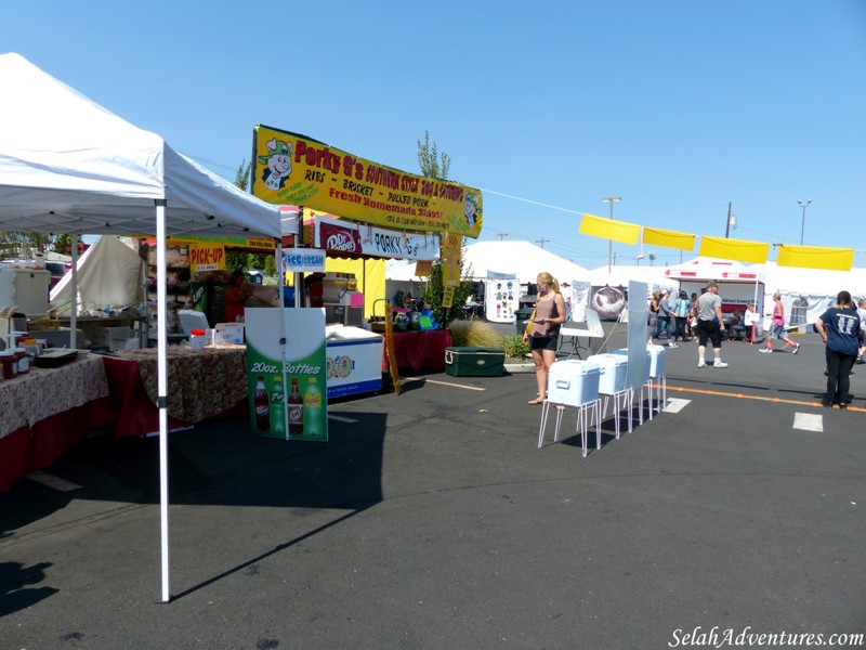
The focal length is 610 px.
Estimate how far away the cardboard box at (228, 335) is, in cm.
739.8
